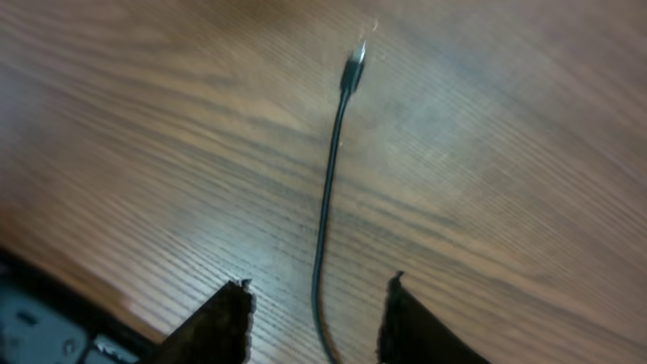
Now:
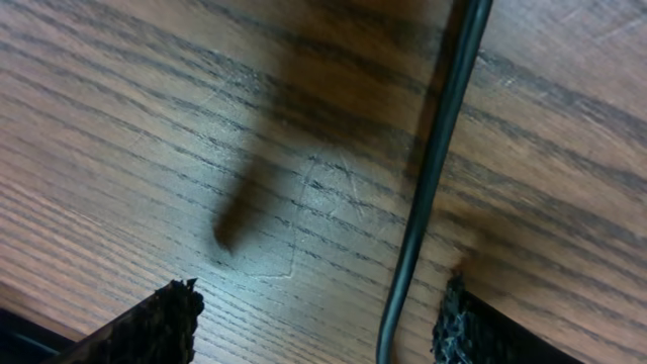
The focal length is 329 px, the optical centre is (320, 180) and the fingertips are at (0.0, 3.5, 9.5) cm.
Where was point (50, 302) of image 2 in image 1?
[137, 299]
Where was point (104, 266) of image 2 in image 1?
[184, 269]
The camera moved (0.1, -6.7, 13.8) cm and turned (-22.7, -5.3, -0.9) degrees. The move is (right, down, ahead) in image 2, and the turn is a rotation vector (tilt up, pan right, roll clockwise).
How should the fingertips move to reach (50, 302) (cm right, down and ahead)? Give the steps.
In image 1: (137, 299)
Lens distortion: small
With the camera's turn undone = (137, 299) rotated by (22.7, 5.3, 0.9) degrees = (183, 159)
Parallax in y = 159 − 302 = -143 px
Pixels from centre = 159 − 180 = -21 px
Depth = (focal length × move down − pixels from centre × move ahead) / parallax = (329 × (-6.7) − (-21) × 13.8) / (-143) = (-2204.3 − (-289.8)) / (-143) = -1914.5 / (-143) = 13.4 cm
Right of the camera = (x − centre x) × depth / focal length = (50 − 320) × 13.4 / 329 = -11.0 cm
Down from the camera = (y − centre y) × depth / focal length = (302 − 180) × 13.4 / 329 = 5.0 cm
From the fingertips = (right, down, depth) − fingertips = (-11.0, 5.0, 13.4) − (0.0, 3.5, 9.5) = (-11.0, 1.5, 3.9) cm
Between the fingers? no
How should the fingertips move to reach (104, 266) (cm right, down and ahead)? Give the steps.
In image 1: (184, 269)
Lens distortion: small
With the camera's turn undone = (184, 269) rotated by (22.7, 5.3, 0.9) degrees = (221, 134)
Parallax in y = 134 − 266 = -132 px
Pixels from centre = 134 − 180 = -46 px
Depth = (focal length × move down − pixels from centre × move ahead) / parallax = (329 × (-6.7) − (-46) × 13.8) / (-132) = (-2204.3 − (-634.8)) / (-132) = -1569.5 / (-132) = 11.9 cm
Right of the camera = (x − centre x) × depth / focal length = (104 − 320) × 11.9 / 329 = -7.8 cm
Down from the camera = (y − centre y) × depth / focal length = (266 − 180) × 11.9 / 329 = 3.1 cm
From the fingertips = (right, down, depth) − fingertips = (-7.8, 3.1, 11.9) − (0.0, 3.5, 9.5) = (-7.8, -0.4, 2.4) cm
Between the fingers? no
